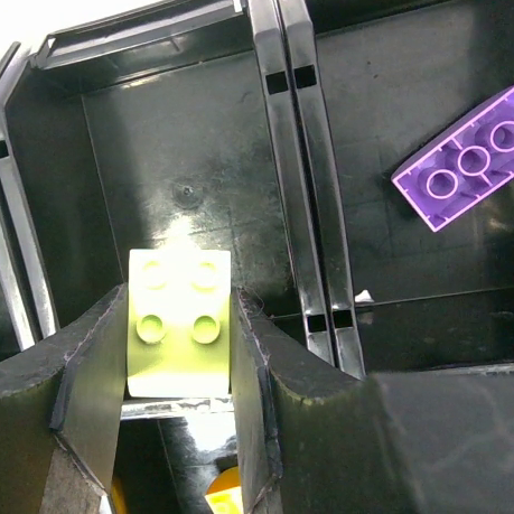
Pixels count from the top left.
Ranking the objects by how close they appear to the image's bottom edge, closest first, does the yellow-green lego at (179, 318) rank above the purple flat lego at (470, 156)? yes
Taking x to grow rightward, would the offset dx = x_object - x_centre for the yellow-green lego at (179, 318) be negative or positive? negative
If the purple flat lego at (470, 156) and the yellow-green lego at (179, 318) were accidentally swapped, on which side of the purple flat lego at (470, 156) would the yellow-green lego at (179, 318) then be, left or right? right
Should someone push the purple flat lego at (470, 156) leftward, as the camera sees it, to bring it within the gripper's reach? yes
